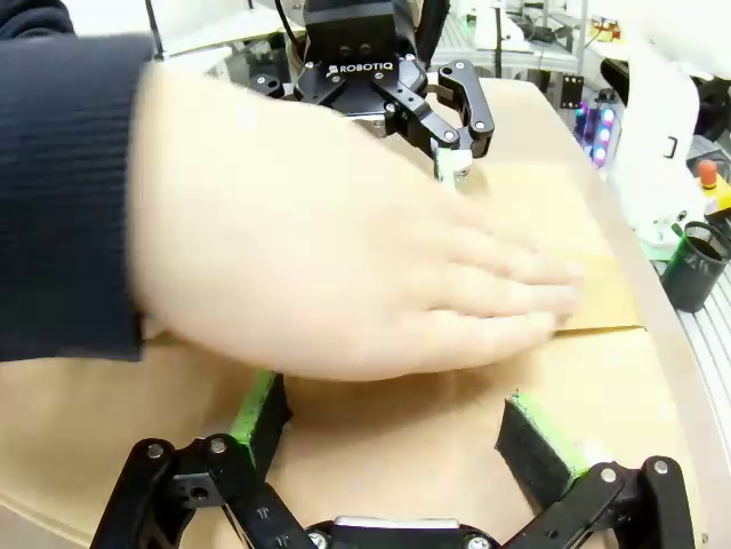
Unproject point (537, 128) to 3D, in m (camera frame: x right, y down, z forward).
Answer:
(0.243, -0.215, 0.529)

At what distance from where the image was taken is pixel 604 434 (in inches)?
5.10

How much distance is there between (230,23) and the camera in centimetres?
169.3

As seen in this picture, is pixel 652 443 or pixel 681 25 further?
pixel 681 25

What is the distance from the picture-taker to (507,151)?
0.484 m

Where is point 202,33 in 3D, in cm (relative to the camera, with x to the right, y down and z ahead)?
(-77.7, -117.0, 162.6)

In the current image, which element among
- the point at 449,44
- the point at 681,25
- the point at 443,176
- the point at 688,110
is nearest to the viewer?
the point at 443,176

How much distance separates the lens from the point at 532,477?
11.0 cm

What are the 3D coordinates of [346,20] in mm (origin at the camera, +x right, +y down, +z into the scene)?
(-11, -146, 202)

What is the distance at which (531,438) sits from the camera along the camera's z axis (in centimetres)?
10.9

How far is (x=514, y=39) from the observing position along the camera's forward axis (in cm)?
129.1

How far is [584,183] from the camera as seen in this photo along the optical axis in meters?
0.429

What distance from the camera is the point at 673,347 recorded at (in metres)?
0.266

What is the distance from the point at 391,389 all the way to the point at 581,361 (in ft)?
0.261

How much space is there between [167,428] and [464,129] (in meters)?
0.209

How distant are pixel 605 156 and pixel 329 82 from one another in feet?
6.840

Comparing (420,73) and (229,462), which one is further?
(420,73)

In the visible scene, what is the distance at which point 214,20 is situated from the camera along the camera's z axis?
2.108 metres

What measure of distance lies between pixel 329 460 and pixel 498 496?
59mm

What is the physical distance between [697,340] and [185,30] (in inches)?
99.21

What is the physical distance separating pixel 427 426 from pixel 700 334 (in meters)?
0.510

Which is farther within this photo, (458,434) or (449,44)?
(449,44)

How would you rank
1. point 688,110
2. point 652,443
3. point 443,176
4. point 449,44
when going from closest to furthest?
point 652,443
point 443,176
point 688,110
point 449,44
